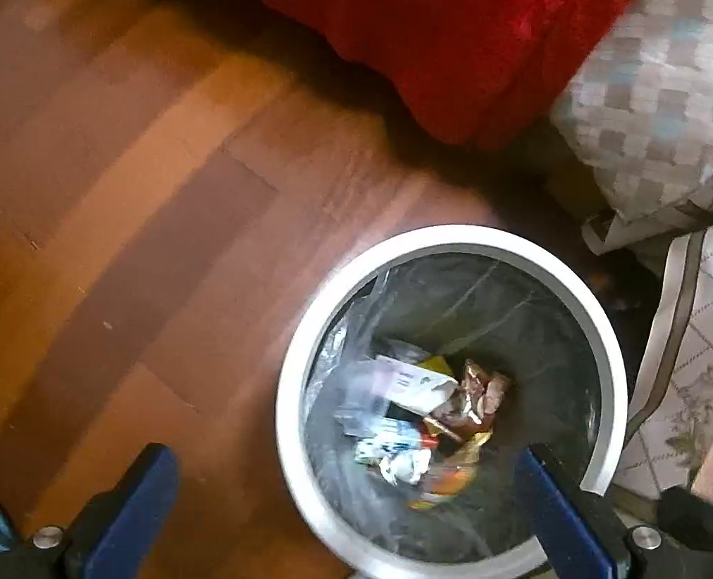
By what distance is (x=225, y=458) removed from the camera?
47.4 centimetres

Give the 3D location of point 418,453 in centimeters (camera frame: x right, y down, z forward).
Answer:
(6.8, 17.6, 44.1)

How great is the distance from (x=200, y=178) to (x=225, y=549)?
48.8 centimetres

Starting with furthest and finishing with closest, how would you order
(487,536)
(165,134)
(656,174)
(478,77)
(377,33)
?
(165,134) > (377,33) > (478,77) > (656,174) > (487,536)

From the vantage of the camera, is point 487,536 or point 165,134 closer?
point 487,536

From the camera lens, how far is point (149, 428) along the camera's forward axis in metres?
0.471

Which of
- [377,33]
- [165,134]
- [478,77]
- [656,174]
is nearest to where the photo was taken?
[656,174]

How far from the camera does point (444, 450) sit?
1.436 feet

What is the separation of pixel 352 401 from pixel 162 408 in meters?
0.237

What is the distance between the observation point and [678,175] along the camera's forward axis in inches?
13.16

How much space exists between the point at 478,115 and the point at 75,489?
27.13 inches

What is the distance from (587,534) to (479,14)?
1.418ft

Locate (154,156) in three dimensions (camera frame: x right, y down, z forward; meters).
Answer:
(-0.288, -0.196, 0.556)

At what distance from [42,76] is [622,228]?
3.243 ft

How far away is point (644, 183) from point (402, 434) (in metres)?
0.375

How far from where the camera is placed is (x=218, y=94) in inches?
23.23

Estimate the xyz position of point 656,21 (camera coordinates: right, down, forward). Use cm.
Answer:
(26.8, -24.6, 26.1)

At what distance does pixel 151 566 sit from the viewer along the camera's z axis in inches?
16.75

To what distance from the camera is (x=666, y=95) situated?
0.963 ft

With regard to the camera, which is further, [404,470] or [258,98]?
[258,98]

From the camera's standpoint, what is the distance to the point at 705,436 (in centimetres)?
25.3

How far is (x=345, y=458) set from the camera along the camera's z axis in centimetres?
40.3

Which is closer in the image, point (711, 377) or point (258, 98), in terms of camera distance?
point (711, 377)
